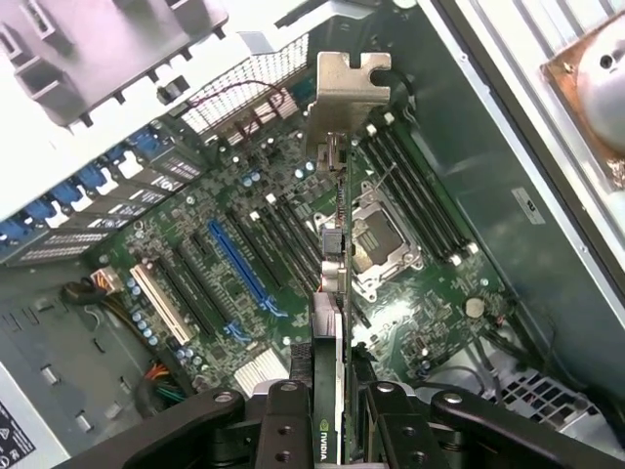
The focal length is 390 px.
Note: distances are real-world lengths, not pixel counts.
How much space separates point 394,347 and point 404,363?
2.0 cm

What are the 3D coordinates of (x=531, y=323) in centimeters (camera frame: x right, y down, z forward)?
(22.0, 8.5, 38.2)

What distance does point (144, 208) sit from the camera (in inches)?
13.98

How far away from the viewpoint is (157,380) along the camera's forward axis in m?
0.33

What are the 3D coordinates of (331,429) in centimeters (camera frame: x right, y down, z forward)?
(0.7, 6.4, 12.8)

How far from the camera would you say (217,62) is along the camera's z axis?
219 mm

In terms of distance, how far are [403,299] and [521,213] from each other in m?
0.14

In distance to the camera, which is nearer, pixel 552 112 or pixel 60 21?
pixel 60 21

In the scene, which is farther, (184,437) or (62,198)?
(62,198)

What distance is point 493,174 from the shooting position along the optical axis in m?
0.28

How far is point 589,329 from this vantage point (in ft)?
0.93

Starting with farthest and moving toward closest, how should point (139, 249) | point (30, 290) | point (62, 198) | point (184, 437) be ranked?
point (139, 249), point (30, 290), point (62, 198), point (184, 437)

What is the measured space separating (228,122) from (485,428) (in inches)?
12.27

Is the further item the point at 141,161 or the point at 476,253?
the point at 476,253

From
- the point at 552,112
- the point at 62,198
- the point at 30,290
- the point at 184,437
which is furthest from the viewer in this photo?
the point at 552,112

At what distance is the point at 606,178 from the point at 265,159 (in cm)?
36.4

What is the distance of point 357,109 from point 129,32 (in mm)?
353

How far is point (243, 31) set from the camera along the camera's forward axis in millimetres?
223

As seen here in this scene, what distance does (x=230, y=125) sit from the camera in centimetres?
34.9

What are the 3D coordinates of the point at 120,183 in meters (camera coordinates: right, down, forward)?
(-0.133, -0.039, 0.266)

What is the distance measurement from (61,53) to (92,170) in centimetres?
21.5

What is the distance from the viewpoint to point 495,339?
39.5 centimetres

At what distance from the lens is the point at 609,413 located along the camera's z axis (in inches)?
12.37
